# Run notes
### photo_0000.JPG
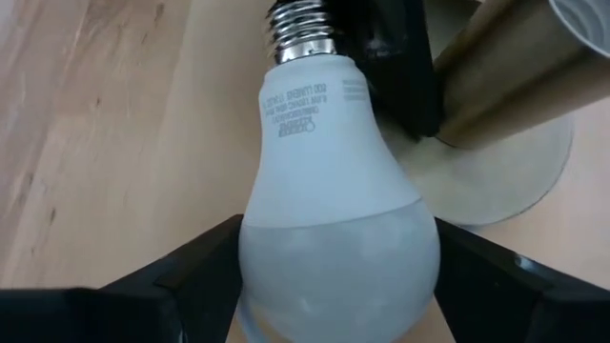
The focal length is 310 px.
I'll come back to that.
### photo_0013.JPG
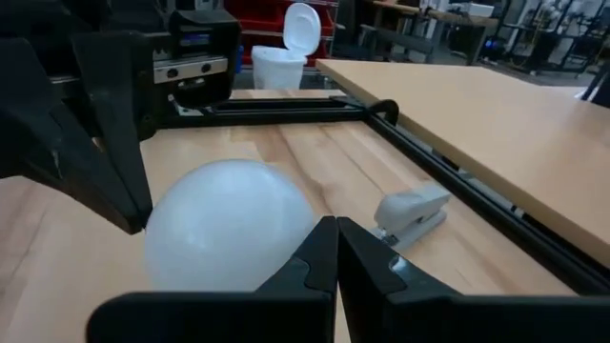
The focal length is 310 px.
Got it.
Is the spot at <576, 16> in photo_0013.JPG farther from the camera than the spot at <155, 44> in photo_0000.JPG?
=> yes
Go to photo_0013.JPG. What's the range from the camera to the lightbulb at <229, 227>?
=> around 93 mm
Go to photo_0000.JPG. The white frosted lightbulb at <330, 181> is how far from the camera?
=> around 86 mm
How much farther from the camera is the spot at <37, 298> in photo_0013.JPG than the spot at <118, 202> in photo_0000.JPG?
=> 95 mm
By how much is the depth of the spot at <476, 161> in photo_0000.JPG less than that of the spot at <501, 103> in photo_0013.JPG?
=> 618 mm
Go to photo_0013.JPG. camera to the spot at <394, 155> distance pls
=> around 473 mm
